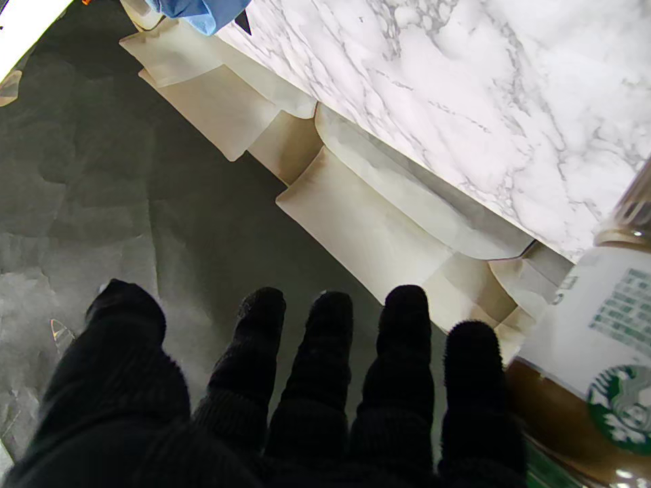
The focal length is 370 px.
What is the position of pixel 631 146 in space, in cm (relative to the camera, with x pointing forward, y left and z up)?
(21.0, -15.9, 5.1)

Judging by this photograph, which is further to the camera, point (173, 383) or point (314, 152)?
point (314, 152)

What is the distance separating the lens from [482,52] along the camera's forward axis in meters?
0.226

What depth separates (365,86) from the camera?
14.46 inches

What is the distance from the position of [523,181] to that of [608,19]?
0.166 m

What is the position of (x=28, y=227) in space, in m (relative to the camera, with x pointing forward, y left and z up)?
(0.757, 0.658, 0.037)

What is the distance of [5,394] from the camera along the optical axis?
69.5 centimetres

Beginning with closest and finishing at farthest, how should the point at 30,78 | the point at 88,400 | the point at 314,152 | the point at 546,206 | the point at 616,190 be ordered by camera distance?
1. the point at 88,400
2. the point at 616,190
3. the point at 546,206
4. the point at 314,152
5. the point at 30,78

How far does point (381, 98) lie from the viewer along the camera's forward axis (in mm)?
367

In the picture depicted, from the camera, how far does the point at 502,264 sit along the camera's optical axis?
60.9cm

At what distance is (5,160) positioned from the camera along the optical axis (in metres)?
0.809

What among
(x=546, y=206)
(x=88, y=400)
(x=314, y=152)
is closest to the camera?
(x=88, y=400)

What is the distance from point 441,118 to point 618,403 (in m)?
0.274

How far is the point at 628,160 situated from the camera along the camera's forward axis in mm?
220

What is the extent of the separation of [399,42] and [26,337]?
2.950ft

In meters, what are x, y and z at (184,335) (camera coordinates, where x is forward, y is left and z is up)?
(0.658, 0.262, -0.169)

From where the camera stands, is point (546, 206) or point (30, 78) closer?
point (546, 206)

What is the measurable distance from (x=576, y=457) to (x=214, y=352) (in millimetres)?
626

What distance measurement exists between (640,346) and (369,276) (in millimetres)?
569

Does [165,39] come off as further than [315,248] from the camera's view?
Yes

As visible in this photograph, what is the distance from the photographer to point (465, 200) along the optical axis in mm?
620

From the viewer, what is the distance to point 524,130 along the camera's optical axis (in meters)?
0.260

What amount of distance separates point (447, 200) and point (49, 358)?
0.833 m
